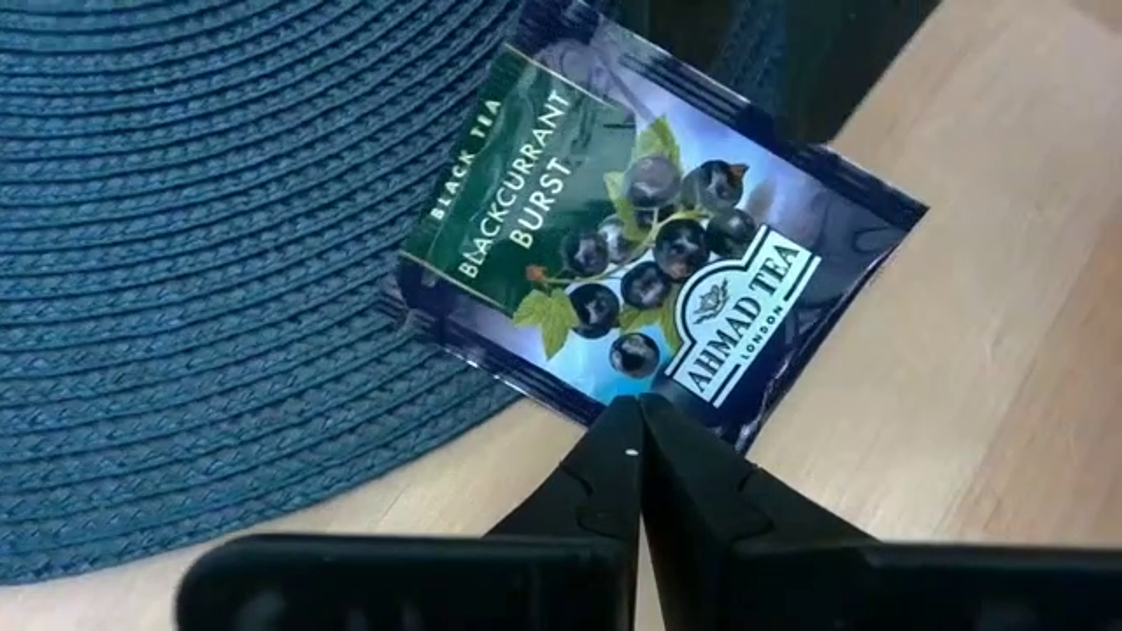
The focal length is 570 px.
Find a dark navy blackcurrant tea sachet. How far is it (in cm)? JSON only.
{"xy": [649, 246], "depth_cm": 9.9}
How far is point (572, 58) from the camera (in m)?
0.095
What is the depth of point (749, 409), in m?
0.102
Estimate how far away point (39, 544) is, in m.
0.095
